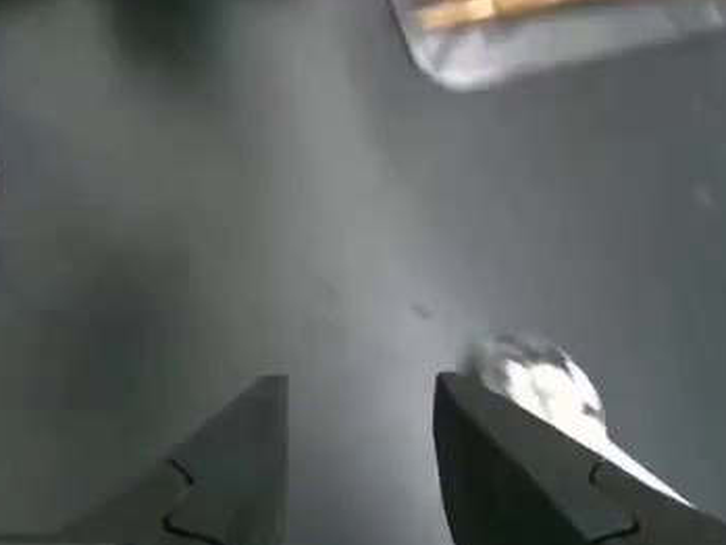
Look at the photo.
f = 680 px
Input: Compare the depth of point (246, 531) and point (620, 194); which is closer to the camera?
Output: Point (246, 531).
Input: the depth at point (718, 267)?
Output: ~343 millimetres.
Input: How much distance separates the camera from point (410, 471)?
Output: ~305 millimetres.
Input: Point (718, 267) and point (631, 279): distance?
Output: ~43 millimetres.
Input: 540 millimetres — is point (631, 279) closer than that to the camera?
Output: Yes.
Input: i need the depth for point (100, 292)
Output: ~326 millimetres.
Input: how far is point (271, 371) from point (100, 292) in real life
Output: ~96 millimetres.
Input: what depth is point (271, 371) at
Output: ~317 millimetres.
